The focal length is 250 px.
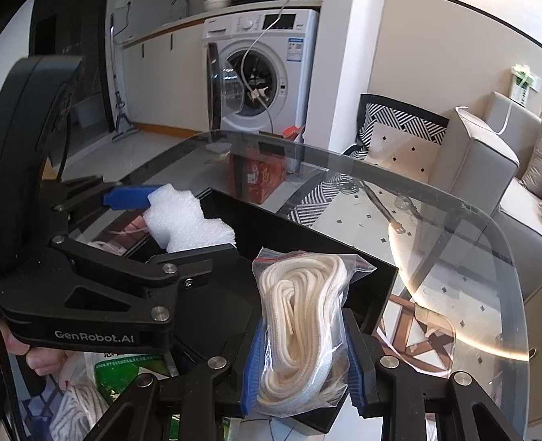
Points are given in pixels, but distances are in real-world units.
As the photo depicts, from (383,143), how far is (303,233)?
1.49 metres

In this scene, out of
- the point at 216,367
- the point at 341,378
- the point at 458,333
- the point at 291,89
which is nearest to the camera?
the point at 216,367

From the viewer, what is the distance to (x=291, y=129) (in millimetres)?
956

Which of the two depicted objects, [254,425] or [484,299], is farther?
[484,299]

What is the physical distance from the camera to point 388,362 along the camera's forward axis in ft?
0.21

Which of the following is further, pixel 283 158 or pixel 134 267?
pixel 283 158

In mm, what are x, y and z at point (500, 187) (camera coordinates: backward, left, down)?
(-519, -695, -136)

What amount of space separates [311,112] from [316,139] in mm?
132

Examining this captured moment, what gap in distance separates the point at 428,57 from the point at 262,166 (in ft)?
4.27

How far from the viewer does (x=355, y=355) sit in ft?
0.24

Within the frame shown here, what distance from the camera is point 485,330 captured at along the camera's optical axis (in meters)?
0.18

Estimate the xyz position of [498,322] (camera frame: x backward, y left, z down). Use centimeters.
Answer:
(-18.4, -27.0, 11.2)

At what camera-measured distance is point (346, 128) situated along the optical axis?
1.23m

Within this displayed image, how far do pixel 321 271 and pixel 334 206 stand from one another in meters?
0.25

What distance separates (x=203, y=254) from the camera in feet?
0.39

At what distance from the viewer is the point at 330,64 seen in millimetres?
866

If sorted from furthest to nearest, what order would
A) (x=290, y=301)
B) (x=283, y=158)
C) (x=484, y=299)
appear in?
(x=283, y=158) > (x=484, y=299) > (x=290, y=301)

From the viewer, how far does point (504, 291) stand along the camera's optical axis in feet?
0.72

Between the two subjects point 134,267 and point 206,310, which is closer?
point 134,267

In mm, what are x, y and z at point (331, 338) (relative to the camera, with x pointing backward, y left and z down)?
(-98, -26, 51)

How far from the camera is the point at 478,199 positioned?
1.945 feet

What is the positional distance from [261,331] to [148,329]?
46mm

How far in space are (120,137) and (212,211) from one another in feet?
7.36
